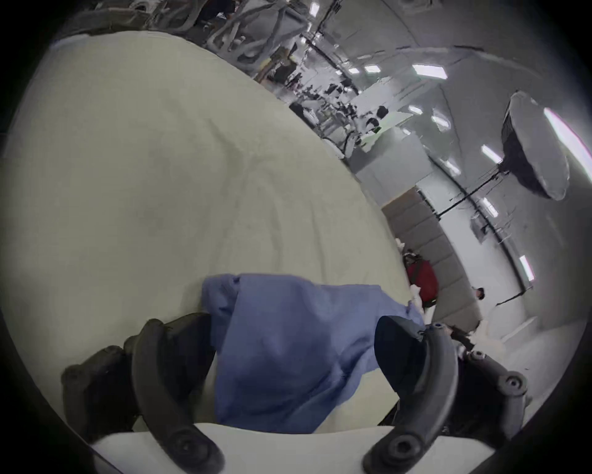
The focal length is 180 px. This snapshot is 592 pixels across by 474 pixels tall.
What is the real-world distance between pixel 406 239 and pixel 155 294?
1307mm

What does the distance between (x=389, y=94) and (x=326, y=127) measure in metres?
2.986

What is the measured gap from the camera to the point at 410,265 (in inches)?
34.51

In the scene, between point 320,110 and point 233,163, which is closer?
point 233,163

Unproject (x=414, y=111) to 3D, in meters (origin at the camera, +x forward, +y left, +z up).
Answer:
(4.429, -4.387, 4.703)

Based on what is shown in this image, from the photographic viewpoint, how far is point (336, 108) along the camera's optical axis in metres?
2.833

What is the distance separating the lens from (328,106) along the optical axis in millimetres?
3029

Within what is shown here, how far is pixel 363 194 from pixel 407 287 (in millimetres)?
558

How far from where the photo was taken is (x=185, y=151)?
13.7 centimetres

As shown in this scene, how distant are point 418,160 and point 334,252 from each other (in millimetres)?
3644

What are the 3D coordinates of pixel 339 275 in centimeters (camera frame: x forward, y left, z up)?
(25.0, -6.3, -5.5)

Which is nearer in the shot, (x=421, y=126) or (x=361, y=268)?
(x=361, y=268)

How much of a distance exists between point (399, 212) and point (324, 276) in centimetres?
125.9

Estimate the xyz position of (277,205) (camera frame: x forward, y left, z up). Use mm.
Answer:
(216, 24, 41)

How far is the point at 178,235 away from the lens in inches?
4.03

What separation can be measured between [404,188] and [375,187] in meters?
0.678

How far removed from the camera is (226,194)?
15.7 centimetres

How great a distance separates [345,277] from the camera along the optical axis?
0.261 meters

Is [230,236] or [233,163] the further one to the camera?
[233,163]

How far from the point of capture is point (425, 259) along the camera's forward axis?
916 millimetres

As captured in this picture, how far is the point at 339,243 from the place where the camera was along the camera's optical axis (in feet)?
1.011

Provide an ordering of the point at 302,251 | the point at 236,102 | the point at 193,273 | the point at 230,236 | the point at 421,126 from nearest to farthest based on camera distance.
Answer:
the point at 193,273, the point at 230,236, the point at 302,251, the point at 236,102, the point at 421,126

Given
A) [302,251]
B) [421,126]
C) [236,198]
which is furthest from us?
[421,126]
